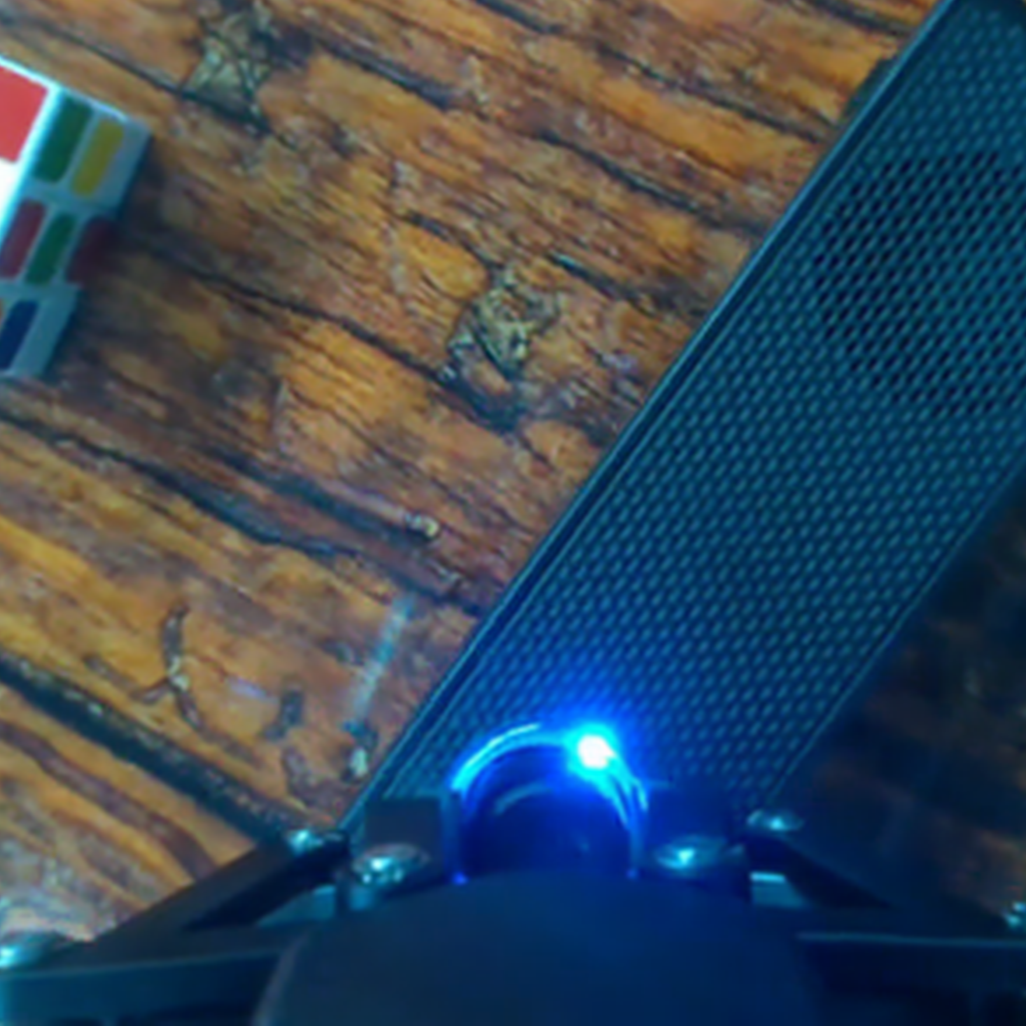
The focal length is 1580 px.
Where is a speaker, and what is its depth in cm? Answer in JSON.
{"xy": [999, 218], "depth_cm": 26.8}
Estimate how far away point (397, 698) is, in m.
0.327
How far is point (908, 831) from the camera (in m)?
0.325
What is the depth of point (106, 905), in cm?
33.0
